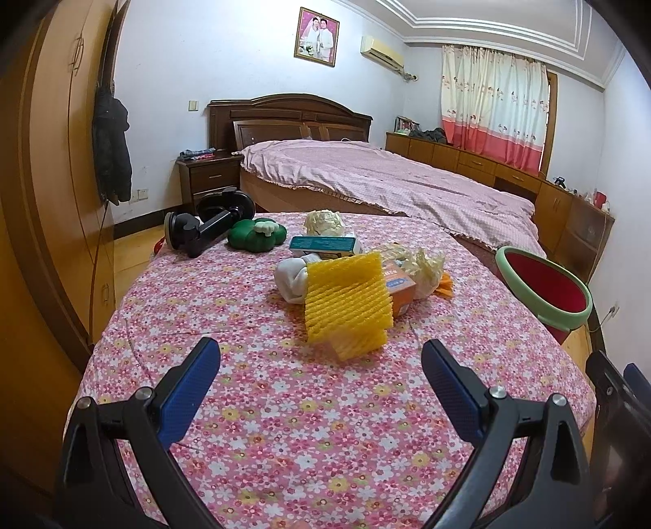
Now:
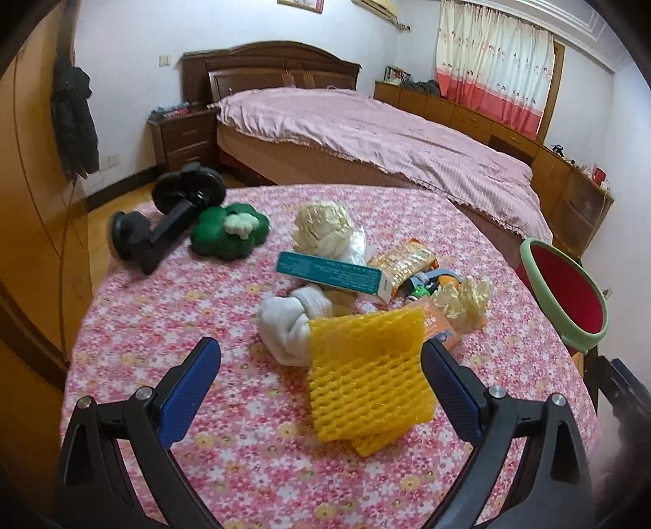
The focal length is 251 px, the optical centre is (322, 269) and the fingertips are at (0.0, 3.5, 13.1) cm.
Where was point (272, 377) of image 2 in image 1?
[280, 312]
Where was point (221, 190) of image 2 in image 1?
[251, 208]
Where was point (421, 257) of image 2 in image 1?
[397, 251]
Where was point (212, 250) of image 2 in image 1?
[244, 245]
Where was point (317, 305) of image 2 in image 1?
[314, 261]
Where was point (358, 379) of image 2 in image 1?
[337, 297]
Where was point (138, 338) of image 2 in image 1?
[183, 289]
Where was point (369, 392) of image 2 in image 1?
[344, 304]
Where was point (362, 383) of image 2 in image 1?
[340, 299]
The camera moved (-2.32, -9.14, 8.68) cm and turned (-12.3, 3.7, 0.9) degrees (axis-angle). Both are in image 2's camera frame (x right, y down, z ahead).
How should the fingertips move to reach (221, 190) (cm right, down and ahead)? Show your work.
Same point in image 1: (251, 208)
Lens distortion: too large to triangulate
Estimated depth ≈ 29.6 cm
Right of the camera ≈ -13.2 cm
Down from the camera ≈ -10.3 cm
From the fingertips = (right, down, depth) − fingertips = (-13.2, -10.3, 29.6) − (0.0, 3.5, 13.1) = (-13.2, -13.8, 16.5) cm
Between the fingers? no
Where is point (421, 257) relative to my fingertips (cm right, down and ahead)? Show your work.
Same point in image 1: (397, 251)
Lens distortion: small
Without the rotation = (397, 251) rotated by (12.3, -3.7, -0.9) degrees = (381, 195)
Parallax in y = 195 − 257 = -62 px
Pixels from centre = 195 − 269 = -74 px
Depth = (focal length × move down − pixels from centre × move ahead) ÷ parallax = (251 × (-9.14) − (-74) × 8.68) ÷ (-62) = (-2294.14 − (-642.32)) ÷ (-62) = -1651.82 ÷ (-62) = 26.6 cm
Right of the camera ≈ 11.1 cm
Down from the camera ≈ -1.3 cm
From the fingertips = (right, down, depth) − fingertips = (11.1, -1.3, 26.6) − (0.0, 3.5, 13.1) = (11.1, -4.8, 13.5) cm
Between the fingers? no
